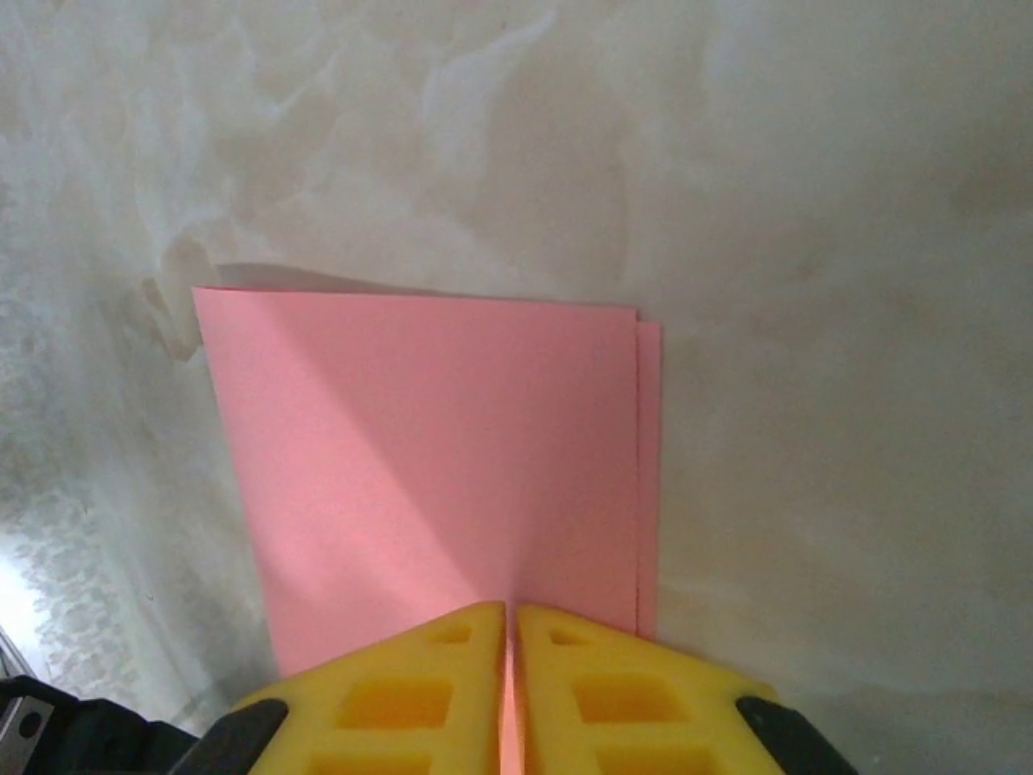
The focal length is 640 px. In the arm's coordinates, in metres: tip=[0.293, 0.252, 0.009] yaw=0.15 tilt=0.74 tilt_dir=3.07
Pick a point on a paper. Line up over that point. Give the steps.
Paper: at (439, 452)
Spot straight below the gripper: (521, 634)
Error right in the picture ≈ -0.014 m
Error up in the picture ≈ 0.025 m
Picture right, in the arm's axes = (cos(yaw), sin(yaw)) = (cos(0.15), sin(0.15)) = (0.989, 0.149)
Picture up, in the arm's axes = (-sin(yaw), cos(yaw)) = (-0.149, 0.989)
Move = error right * picture right + error up * picture up = -0.014 * (0.989, 0.149) + 0.025 * (-0.149, 0.989) = (-0.018, 0.023) m
Target = tip + move = (0.293, 0.252) + (-0.018, 0.023) = (0.275, 0.275) m
Length of the move = sqrt((-0.018)^2 + 0.023^2) = 0.029 m
Lined up to begin with (within 0.02 m)? 0.029 >= 0.02, so no
